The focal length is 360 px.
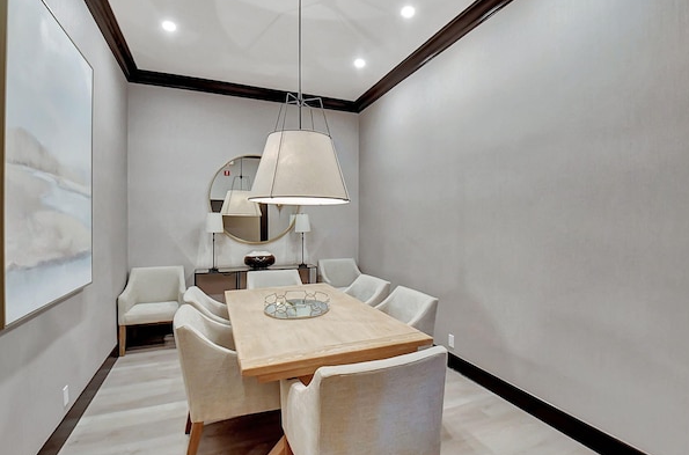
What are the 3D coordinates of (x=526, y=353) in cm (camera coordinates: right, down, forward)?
(127, 88, 245)

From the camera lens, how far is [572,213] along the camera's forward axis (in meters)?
2.14

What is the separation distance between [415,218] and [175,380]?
8.75 feet

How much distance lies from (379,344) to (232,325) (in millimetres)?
871

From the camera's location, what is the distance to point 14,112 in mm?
1548

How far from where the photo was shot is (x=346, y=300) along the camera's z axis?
2704 mm

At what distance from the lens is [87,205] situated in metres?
2.47

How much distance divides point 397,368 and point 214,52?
11.8 feet

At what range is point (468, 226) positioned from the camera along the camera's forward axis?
300 centimetres

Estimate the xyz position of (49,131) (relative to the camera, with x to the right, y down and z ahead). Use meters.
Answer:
(-1.52, -0.50, 1.89)

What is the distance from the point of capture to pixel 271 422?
2.33 m

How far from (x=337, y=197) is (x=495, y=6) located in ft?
6.50

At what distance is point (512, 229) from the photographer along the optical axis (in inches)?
101

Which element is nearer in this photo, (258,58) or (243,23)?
(243,23)

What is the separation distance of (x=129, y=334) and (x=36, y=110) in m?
2.88

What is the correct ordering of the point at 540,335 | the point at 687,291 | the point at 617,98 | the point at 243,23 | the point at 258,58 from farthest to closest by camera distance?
the point at 258,58 > the point at 243,23 > the point at 540,335 > the point at 617,98 > the point at 687,291

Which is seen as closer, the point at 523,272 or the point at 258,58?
the point at 523,272

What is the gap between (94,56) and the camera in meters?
2.79

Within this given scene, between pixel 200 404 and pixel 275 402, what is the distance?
362mm

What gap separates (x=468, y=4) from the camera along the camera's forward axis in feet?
9.19

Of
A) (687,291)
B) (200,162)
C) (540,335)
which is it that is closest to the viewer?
(687,291)

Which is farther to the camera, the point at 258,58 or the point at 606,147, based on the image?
the point at 258,58

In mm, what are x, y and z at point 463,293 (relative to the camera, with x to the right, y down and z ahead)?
(1029, 569, 3049)
